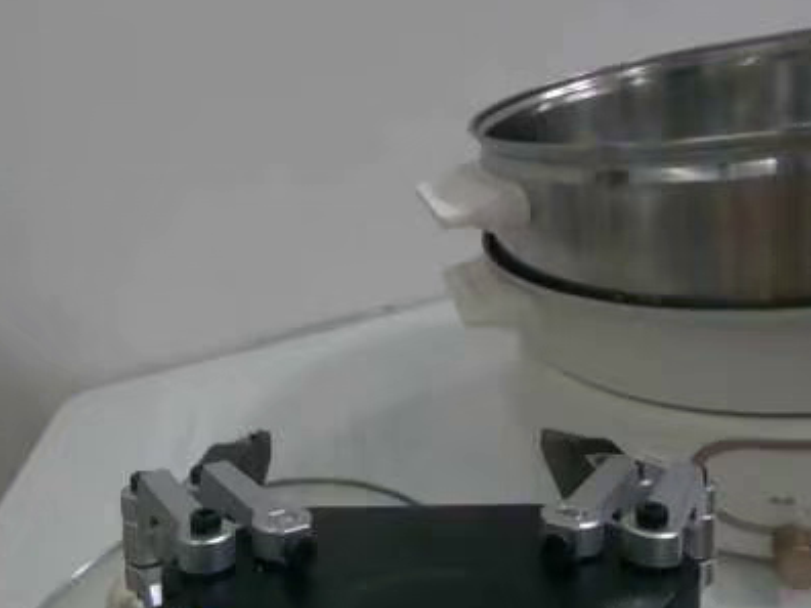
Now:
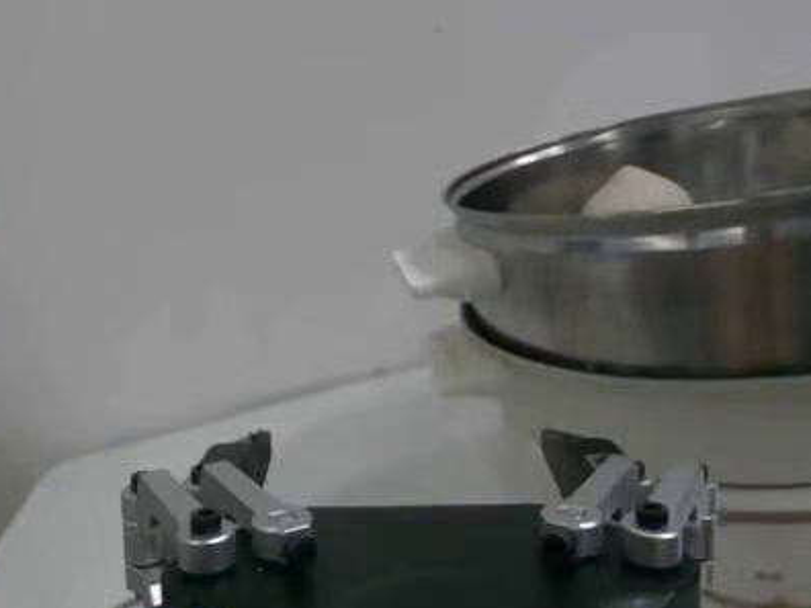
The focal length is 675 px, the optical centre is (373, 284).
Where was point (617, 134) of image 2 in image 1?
[645, 69]
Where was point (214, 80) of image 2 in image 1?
[228, 10]
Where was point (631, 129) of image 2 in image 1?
[660, 65]
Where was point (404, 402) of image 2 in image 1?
[418, 338]
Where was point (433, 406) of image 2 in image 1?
[446, 342]
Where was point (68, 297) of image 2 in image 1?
[84, 232]
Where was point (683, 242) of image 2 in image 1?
[714, 173]
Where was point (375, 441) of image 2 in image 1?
[390, 375]
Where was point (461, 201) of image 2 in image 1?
[488, 132]
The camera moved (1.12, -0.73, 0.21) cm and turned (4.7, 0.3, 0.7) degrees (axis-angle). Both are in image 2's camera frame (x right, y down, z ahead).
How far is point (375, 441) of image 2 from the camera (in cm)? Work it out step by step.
In image 1: (390, 375)
Lens distortion: small
With the camera's turn undone = (390, 375) rotated by (-4.7, -0.3, -0.7) degrees = (388, 432)
Disparity in x = 388 - 375 = 13 px
Pixels from centre = 388 - 373 = 15 px
Depth = (focal length · move right - pixels from centre · move ahead) / disparity = (675 · 1.12 - 15 · 0.21) / 13 = (756 - 3.15) / 13 = 752.85 / 13 = 57.9 cm
